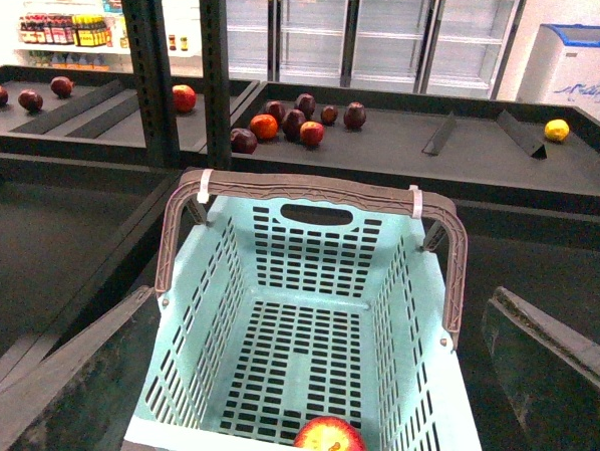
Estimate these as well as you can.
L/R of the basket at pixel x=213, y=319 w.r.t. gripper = left
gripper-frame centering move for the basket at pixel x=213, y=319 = left: 3.7 in, down: 11.6 in
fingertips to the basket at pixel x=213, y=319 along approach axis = 11.4 in
